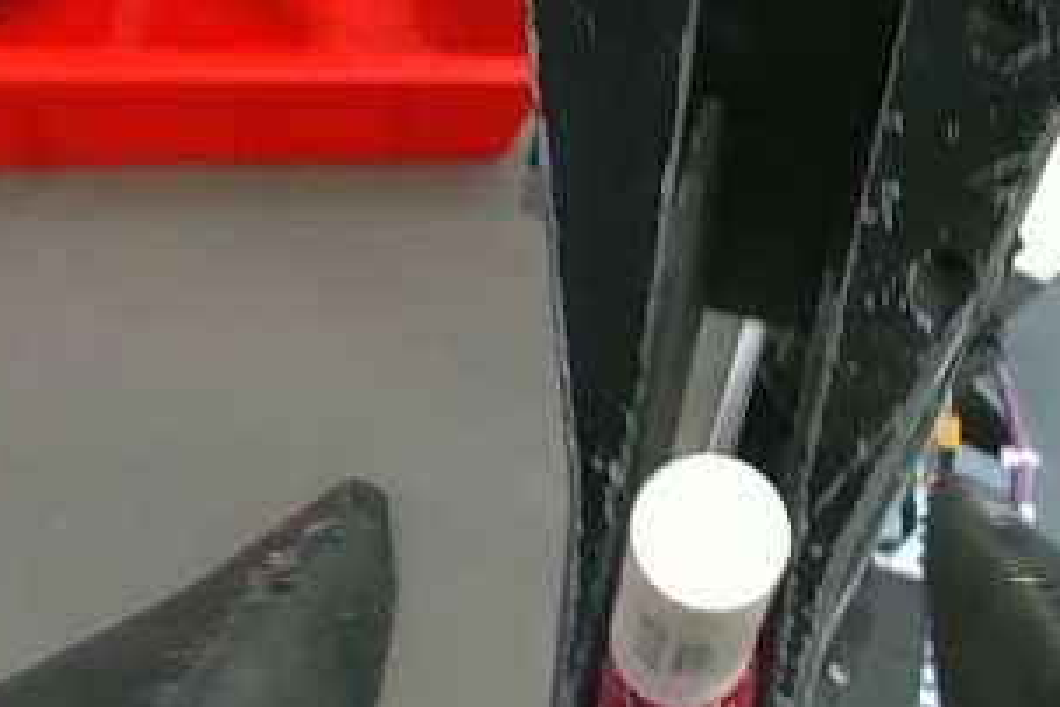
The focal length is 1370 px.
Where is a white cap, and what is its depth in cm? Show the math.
Pixel: (708, 526)
Opposite edges: (629, 555), (766, 608)
Size in the image = √((766 − 629)² + (608 − 555)²) = 147 px
True size ≈ 1.4 cm
Distance from the camera = focal length × true size / size in the image = 1370 × 1.4 / 147 = 13.0 cm
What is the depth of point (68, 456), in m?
0.496
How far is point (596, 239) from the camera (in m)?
0.167
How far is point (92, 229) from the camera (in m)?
0.549
